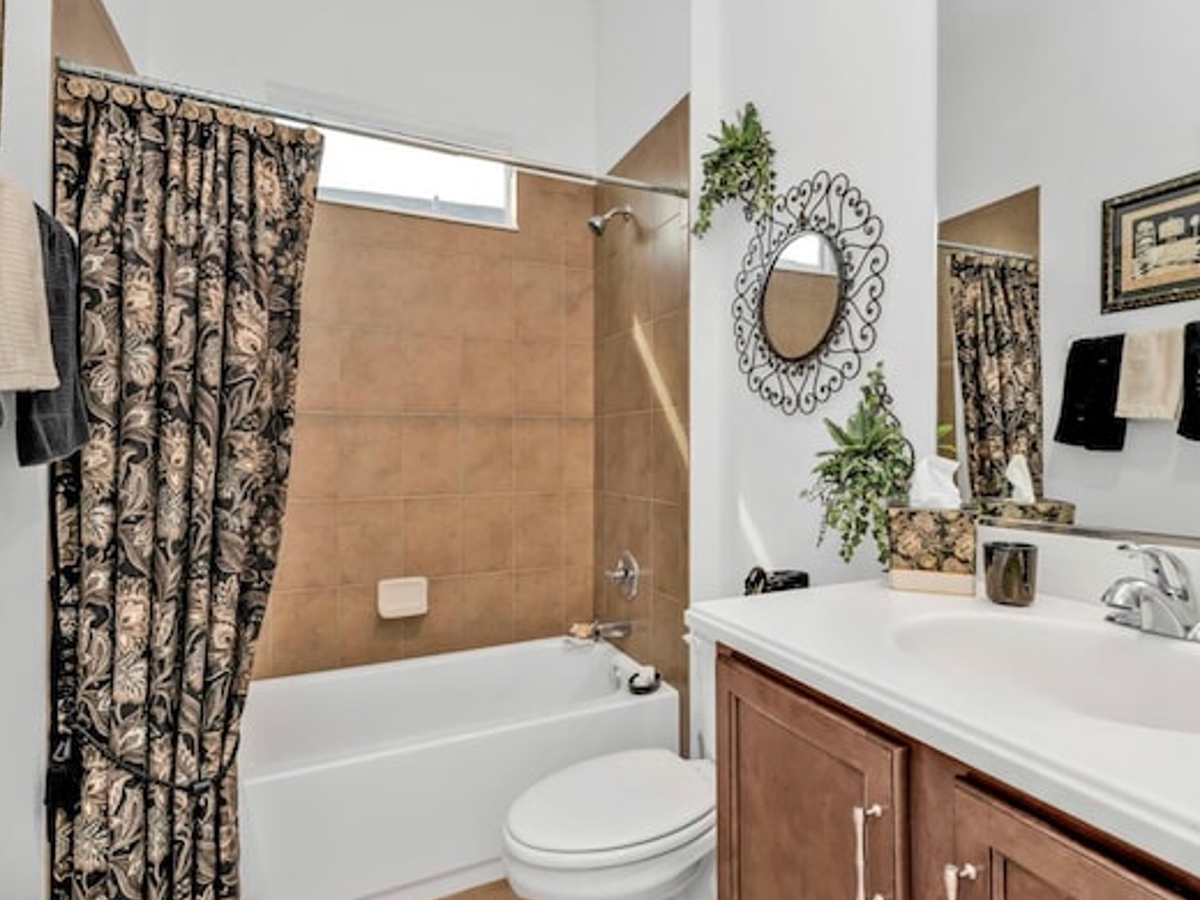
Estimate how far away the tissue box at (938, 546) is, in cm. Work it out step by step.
Opposite edges: (888, 551), (977, 551)
Actual span: about 15.7 cm
Apparent span = 977 - 888 = 89 px
Focal length: about 650 px
Depth = focal length * actual span / apparent span = 650 * 15.7 / 89 = 114.7 cm
